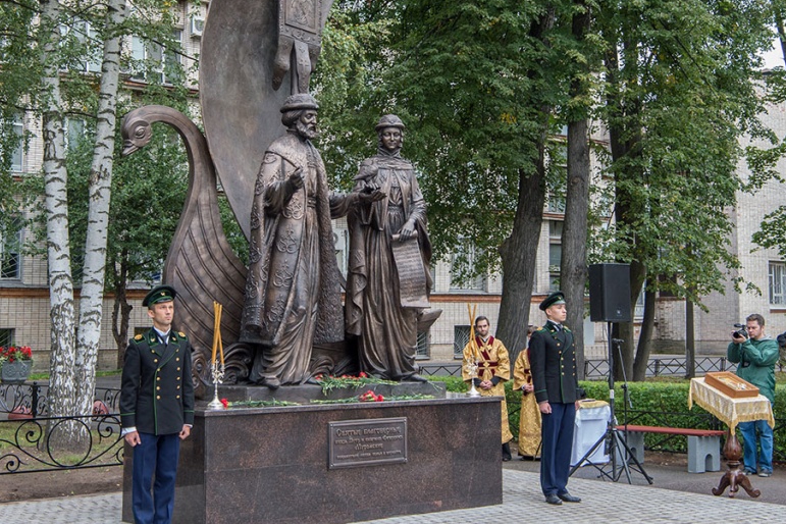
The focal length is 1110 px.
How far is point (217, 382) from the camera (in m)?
8.695
